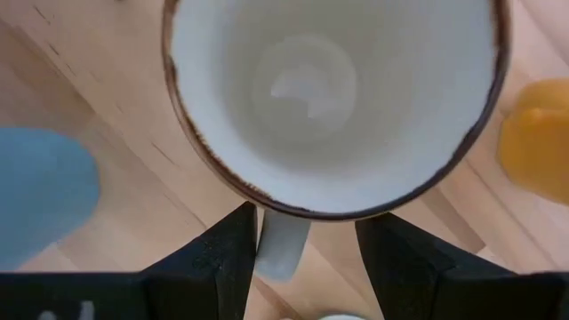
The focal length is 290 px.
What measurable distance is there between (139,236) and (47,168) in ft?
0.25

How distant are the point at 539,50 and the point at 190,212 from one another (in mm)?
261

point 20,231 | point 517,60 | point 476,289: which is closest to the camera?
point 476,289

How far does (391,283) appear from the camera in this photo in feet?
0.26

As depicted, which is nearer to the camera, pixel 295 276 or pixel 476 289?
pixel 476 289

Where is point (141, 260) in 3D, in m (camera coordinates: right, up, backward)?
(-0.101, -0.071, -0.205)

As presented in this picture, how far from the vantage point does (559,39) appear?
190mm

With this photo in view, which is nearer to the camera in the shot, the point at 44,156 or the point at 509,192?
the point at 44,156

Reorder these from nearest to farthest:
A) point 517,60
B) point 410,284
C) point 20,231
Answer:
point 410,284 → point 20,231 → point 517,60

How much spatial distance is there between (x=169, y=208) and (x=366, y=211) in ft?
0.54

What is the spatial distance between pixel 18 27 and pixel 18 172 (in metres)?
0.12

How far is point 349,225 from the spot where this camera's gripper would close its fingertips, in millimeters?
105

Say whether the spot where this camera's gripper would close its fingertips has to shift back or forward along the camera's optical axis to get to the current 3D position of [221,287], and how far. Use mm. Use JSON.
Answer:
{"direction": "back", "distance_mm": 47}

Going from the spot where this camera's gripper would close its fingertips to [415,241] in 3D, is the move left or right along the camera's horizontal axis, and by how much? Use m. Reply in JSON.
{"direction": "right", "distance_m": 0.023}

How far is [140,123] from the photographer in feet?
0.63

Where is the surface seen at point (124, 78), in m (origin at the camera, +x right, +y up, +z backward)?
(-0.105, 0.055, -0.190)

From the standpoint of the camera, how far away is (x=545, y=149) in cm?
16.0

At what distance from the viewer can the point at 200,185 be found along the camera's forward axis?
199 millimetres

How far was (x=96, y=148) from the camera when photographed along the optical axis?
19.5cm

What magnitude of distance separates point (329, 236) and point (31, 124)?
0.22 m

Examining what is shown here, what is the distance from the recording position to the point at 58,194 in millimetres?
153

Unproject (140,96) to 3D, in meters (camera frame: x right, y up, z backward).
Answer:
(-0.095, 0.043, -0.191)

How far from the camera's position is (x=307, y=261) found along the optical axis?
0.676 feet

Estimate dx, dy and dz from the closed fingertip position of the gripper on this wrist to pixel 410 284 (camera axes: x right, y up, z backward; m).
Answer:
(0.020, -0.011, 0.040)

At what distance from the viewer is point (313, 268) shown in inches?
8.14

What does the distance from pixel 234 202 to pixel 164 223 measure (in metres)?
0.05

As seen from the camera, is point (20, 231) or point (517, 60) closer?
point (20, 231)
